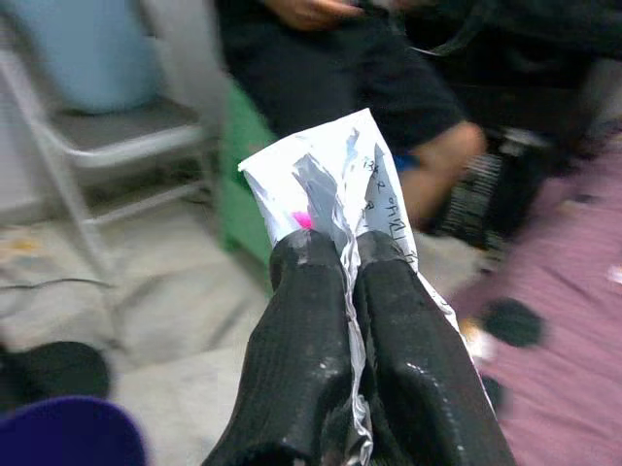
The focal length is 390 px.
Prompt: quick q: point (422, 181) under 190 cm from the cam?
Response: yes

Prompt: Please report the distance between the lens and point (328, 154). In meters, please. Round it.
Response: It's roughly 0.10 m from the lens.

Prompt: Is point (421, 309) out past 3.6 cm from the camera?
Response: yes

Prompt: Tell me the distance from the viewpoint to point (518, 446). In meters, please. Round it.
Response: 0.37 m.

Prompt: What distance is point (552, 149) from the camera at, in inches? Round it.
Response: Somewhere near 39 in.

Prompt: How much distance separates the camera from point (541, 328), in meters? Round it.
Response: About 0.51 m.

